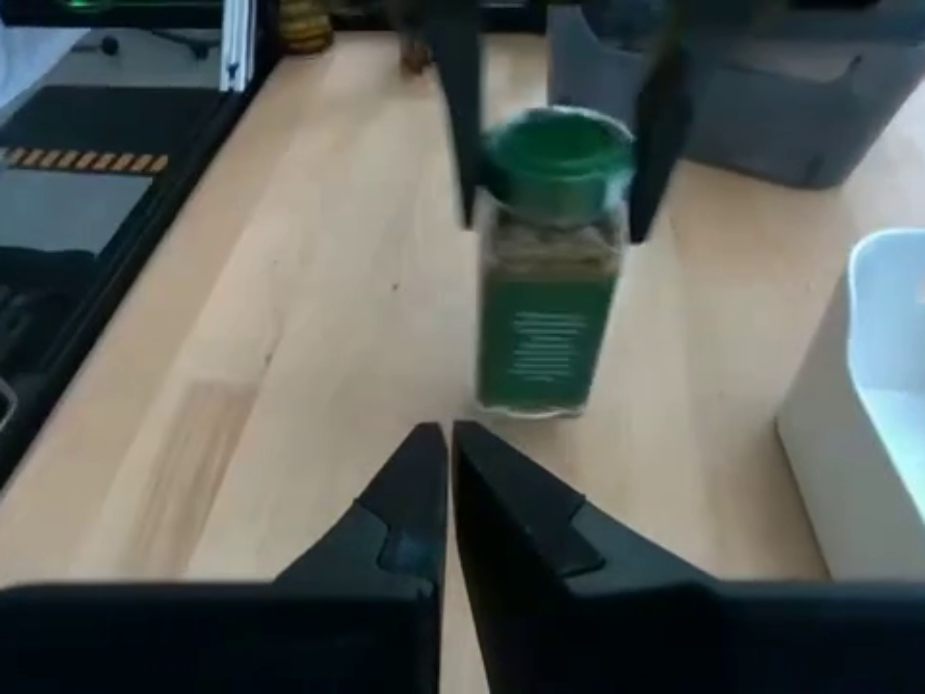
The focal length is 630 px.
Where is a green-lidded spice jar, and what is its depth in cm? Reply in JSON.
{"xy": [552, 230], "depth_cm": 17.5}
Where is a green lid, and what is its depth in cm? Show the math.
Position in the image: (557, 172)
Endpoints: (484, 165), (633, 165)
Size in the image = 633 − 484 = 149 px
Physical size ≈ 4.0 cm
Distance = focal length × physical size ÷ size in the image = 630 × 4.0 ÷ 149 = 16.9 cm
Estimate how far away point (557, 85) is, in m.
0.388
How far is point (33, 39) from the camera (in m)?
2.483
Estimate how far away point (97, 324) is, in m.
0.325
